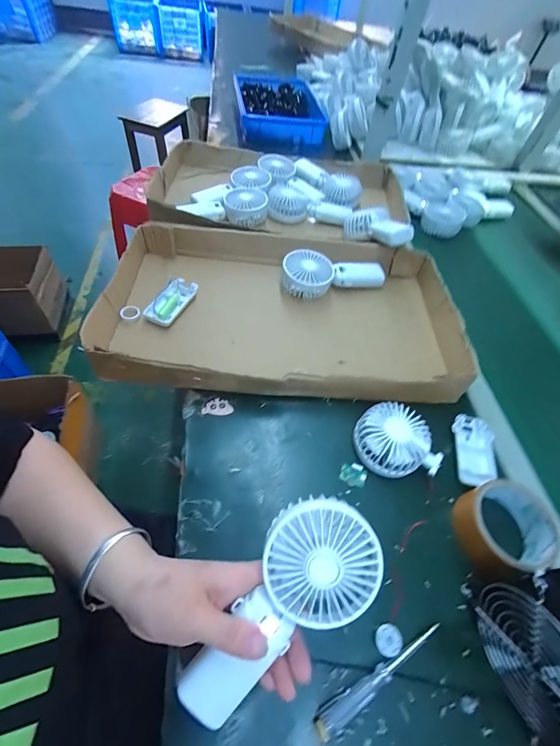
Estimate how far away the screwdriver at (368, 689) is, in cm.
29.9
